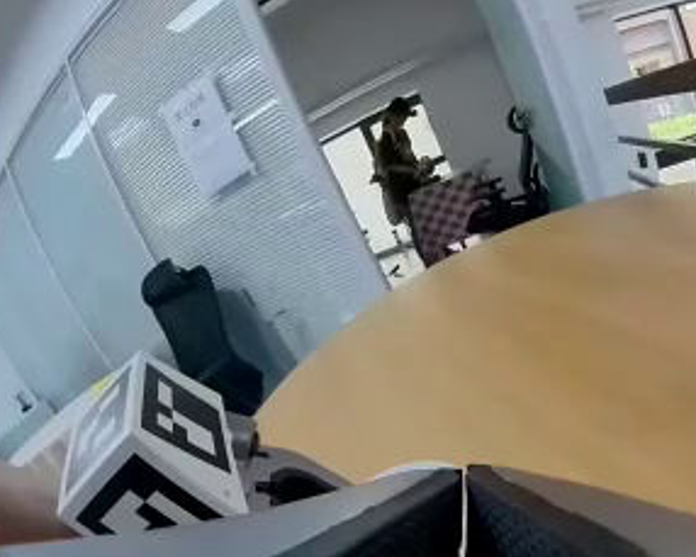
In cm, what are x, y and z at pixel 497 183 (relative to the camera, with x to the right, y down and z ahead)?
(108.9, -73.1, 255.5)

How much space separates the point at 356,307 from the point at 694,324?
1.413 metres

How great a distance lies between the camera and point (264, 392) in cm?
191.3

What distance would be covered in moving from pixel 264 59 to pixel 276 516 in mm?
1621

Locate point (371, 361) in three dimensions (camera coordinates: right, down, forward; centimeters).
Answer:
(3.2, 12.5, 55.9)

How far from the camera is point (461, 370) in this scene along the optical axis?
1.315 ft

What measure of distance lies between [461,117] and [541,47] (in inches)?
112.84

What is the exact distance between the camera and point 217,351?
177.8 cm

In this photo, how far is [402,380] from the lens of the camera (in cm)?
45.4

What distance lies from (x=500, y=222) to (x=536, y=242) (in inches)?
73.80

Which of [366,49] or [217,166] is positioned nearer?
[217,166]

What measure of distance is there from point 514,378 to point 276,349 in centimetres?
157.2

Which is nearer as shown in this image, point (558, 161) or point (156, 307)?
point (558, 161)

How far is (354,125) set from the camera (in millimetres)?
4143

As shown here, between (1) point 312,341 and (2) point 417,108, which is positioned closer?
(1) point 312,341

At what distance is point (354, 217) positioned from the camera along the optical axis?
1505mm

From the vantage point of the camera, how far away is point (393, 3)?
11.009 feet

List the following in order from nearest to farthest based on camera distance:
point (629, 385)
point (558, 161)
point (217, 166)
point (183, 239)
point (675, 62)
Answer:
point (629, 385) < point (558, 161) < point (217, 166) < point (183, 239) < point (675, 62)

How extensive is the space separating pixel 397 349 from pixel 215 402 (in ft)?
1.186

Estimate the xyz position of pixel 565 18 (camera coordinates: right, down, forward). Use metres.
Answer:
(0.639, -0.869, 0.903)

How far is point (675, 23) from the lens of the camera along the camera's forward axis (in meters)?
2.651

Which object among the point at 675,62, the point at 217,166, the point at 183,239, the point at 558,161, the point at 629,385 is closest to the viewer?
the point at 629,385

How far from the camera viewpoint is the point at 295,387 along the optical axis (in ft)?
2.041
